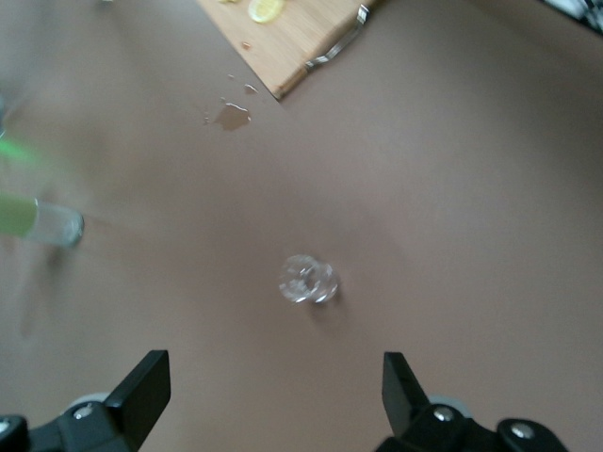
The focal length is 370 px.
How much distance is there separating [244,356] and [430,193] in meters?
0.31

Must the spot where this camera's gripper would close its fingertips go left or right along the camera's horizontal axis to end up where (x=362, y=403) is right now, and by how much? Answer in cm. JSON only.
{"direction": "right", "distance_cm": 7.4}

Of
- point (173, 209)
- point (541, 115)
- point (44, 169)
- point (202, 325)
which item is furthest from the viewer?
point (44, 169)

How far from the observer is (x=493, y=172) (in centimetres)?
38.4

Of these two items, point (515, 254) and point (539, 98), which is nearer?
point (515, 254)

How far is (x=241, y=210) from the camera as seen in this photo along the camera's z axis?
1.738ft

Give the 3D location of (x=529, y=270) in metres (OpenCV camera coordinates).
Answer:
(0.217, 0.041, 0.348)

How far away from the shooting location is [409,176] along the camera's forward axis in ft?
1.40

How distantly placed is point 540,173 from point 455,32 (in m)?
0.21

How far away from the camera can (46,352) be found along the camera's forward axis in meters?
0.66

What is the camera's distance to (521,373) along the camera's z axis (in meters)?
0.33

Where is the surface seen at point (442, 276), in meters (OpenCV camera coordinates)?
(0.146, 0.051, 0.383)

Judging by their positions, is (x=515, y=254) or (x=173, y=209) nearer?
(x=515, y=254)

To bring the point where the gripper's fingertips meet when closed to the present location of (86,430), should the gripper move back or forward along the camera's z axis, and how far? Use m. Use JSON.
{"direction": "back", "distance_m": 0.066}

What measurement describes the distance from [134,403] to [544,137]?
1.379ft

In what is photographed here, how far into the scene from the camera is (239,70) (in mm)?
605

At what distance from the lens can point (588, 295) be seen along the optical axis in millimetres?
323

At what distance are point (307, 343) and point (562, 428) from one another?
9.93 inches

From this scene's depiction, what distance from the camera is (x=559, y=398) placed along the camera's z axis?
0.32 metres

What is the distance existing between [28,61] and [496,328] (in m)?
1.29

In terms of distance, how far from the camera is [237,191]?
0.54m

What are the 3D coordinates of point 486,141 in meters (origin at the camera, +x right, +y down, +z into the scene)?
(0.199, -0.094, 0.395)

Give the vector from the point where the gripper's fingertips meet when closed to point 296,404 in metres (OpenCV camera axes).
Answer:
(0.002, 0.146, 0.259)

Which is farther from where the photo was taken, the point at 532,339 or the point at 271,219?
the point at 271,219

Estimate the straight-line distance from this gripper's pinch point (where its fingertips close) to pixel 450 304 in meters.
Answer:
0.27

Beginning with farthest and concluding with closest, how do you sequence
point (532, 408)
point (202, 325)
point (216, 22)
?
point (216, 22) > point (202, 325) > point (532, 408)

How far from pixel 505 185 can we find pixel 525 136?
5.6cm
